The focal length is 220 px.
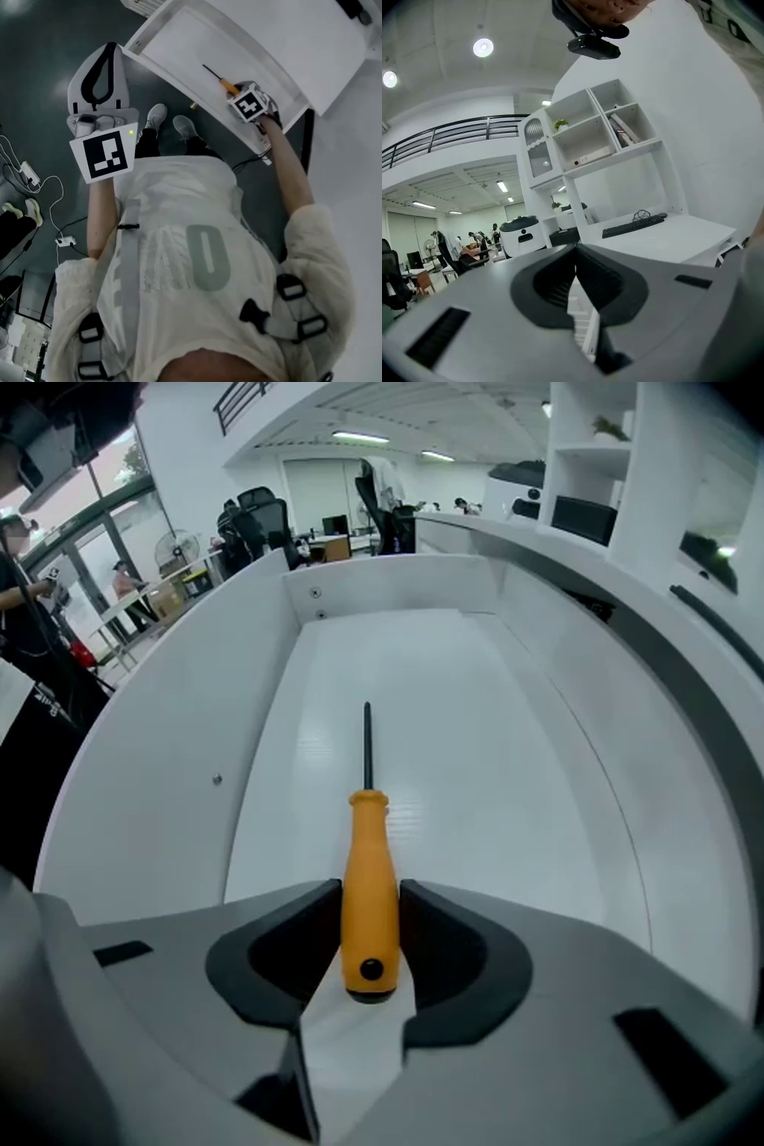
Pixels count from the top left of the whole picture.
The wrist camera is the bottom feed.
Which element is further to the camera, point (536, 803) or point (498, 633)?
point (498, 633)

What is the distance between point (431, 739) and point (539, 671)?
0.150m

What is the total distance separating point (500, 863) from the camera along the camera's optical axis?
0.345 feet

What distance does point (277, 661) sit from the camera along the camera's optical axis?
192 mm

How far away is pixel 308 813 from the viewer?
4.76 inches

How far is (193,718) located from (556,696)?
267mm

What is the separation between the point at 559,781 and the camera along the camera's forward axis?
0.129m

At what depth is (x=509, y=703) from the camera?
0.165m

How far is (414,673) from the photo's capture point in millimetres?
183

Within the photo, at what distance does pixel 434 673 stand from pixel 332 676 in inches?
3.47

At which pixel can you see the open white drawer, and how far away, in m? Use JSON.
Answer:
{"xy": [424, 683], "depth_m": 0.177}

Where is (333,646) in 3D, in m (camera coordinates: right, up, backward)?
(-0.049, 0.120, -0.213)

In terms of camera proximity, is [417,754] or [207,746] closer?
[207,746]

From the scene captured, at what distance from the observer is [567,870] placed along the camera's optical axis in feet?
0.327

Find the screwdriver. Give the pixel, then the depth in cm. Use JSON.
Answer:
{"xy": [367, 882], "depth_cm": 9.5}

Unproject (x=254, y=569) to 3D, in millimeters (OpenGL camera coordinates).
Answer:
(-112, 176, -148)

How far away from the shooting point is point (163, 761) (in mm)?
72

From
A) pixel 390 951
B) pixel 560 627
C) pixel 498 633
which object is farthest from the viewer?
pixel 498 633

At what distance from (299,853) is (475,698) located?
16.2 centimetres
